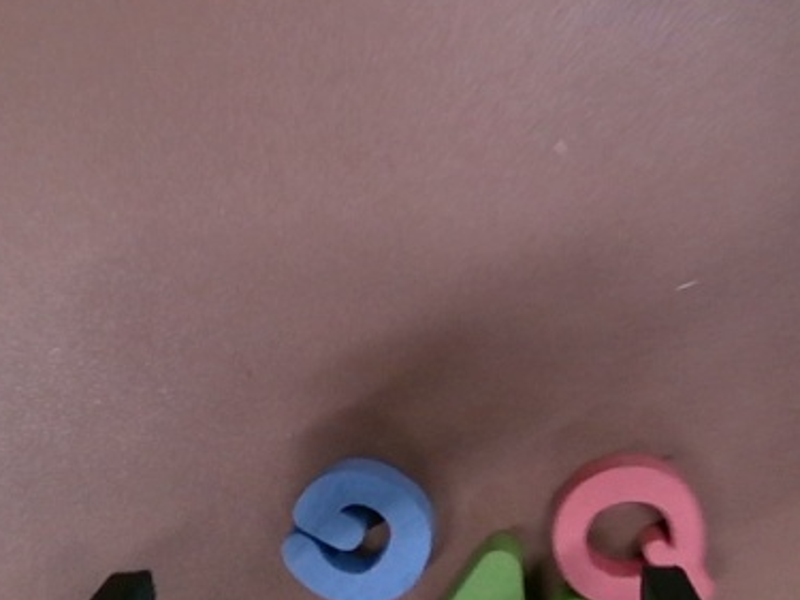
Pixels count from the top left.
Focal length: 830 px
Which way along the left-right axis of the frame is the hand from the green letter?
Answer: Left
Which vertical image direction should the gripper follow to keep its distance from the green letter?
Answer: Up
